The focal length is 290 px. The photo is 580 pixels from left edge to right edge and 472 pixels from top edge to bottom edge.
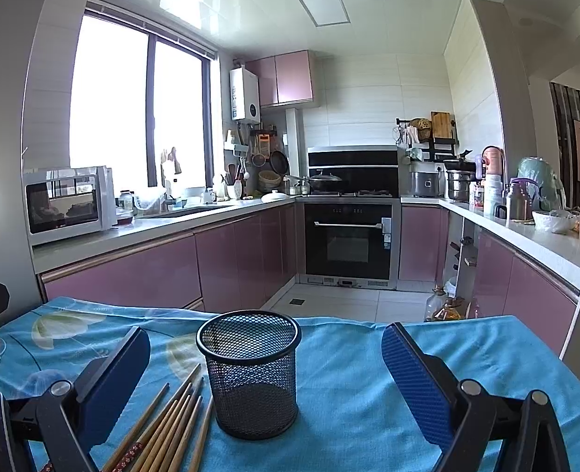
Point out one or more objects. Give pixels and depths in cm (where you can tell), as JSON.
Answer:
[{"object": "chopsticks", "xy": [158, 440], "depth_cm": 19.2}, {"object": "mesh cup", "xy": [249, 374]}]

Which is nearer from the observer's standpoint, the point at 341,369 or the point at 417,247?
the point at 341,369

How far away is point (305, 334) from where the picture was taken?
39.6cm

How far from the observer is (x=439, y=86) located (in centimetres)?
236.0

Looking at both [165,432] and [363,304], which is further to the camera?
[363,304]

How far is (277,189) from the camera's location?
9.676 ft

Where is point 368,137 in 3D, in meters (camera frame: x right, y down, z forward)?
(0.814, -1.004, 2.737)

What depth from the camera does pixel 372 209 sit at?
2308 mm

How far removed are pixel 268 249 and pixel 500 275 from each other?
154.0 centimetres

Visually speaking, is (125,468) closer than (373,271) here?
Yes

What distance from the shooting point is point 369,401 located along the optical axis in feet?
0.834

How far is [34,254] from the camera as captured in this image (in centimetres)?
59.9

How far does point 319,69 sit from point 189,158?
171.4 centimetres

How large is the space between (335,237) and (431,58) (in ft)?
7.203

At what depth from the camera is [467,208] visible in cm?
142.1

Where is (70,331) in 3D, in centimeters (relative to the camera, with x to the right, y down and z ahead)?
(-37.6, 16.3, 36.7)

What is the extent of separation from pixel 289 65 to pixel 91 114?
2.029 m

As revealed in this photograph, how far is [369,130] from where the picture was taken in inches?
106.99
